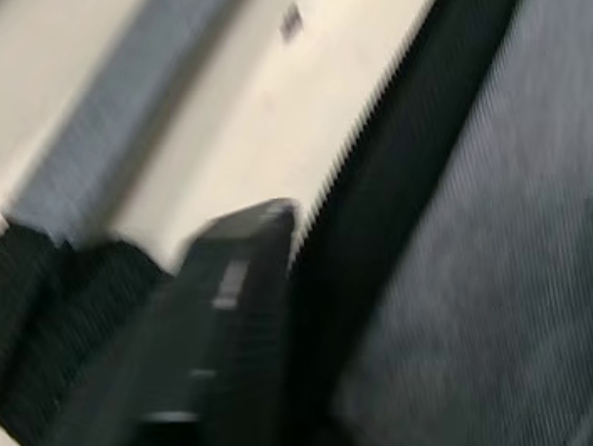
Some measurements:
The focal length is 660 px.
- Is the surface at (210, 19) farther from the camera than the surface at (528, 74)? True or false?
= true
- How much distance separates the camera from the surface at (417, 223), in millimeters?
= 105
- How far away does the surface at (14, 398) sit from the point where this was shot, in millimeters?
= 114
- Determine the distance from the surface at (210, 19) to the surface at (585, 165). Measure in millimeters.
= 76
